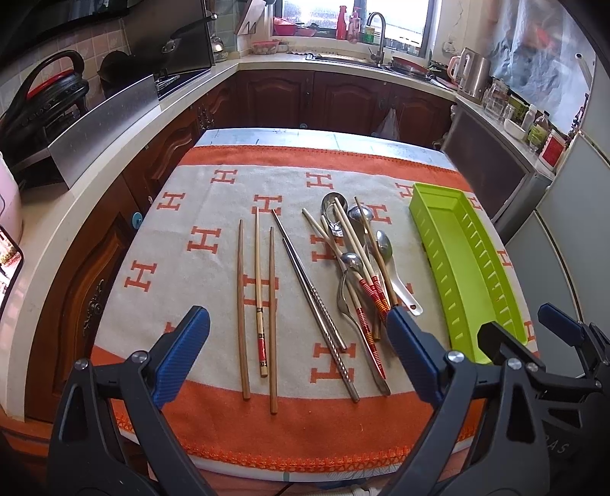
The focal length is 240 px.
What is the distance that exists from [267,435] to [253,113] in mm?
1186

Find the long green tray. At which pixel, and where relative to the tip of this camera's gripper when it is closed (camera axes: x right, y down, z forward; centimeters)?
[469,267], offset (27.4, 0.9, 17.3)

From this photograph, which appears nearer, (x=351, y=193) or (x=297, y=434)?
(x=297, y=434)

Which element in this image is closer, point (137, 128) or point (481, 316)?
point (481, 316)

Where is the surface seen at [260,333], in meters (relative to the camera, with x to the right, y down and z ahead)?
(-0.041, 0.100, 0.235)

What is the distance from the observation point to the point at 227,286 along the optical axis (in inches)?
10.80

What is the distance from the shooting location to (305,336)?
24.2 cm

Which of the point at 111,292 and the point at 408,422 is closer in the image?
the point at 408,422

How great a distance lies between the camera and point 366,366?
22.0 centimetres

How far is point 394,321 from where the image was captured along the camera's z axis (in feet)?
0.334

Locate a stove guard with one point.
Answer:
(103, 129)

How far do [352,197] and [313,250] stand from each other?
0.131 m

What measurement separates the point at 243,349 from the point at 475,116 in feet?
3.825

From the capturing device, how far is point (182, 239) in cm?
31.4

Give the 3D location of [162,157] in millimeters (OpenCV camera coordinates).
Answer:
(-342, -207, 493)

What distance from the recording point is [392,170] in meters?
0.449

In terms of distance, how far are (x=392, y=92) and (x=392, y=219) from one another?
35.04 inches

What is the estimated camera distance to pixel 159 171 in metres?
0.487

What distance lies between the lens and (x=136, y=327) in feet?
0.740
